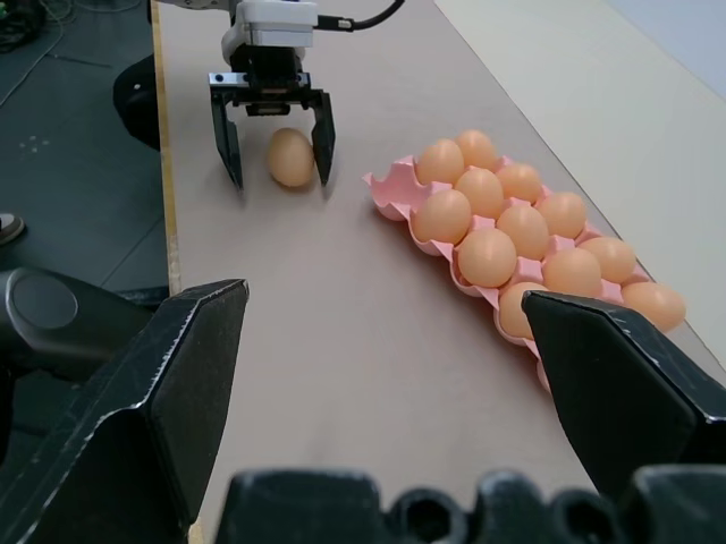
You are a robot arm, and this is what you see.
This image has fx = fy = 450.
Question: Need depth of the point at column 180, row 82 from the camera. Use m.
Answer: 0.435 m

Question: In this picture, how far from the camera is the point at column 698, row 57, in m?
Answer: 0.649 m

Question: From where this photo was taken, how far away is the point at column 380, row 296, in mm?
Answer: 316 mm

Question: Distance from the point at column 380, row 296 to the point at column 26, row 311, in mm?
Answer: 310 mm

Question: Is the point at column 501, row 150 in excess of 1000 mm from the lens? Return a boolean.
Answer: false

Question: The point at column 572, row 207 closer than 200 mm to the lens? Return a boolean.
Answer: false

